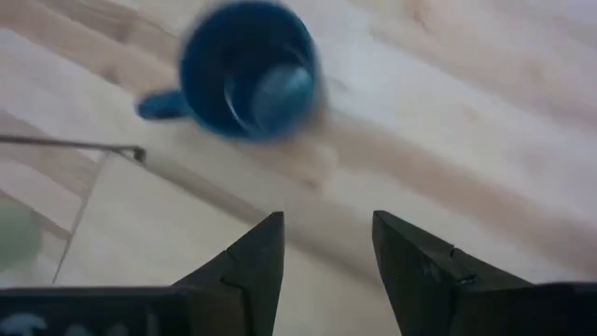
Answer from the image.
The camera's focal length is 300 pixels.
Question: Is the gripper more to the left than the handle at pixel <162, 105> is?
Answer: no

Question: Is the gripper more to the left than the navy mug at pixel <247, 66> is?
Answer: no

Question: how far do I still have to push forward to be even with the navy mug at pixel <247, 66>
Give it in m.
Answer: 0.215 m

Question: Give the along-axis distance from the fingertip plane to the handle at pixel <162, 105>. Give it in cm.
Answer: 15.1 cm

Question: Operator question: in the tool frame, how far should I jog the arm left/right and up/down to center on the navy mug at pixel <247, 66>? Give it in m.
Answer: 0.061 m to the left and 0.046 m up

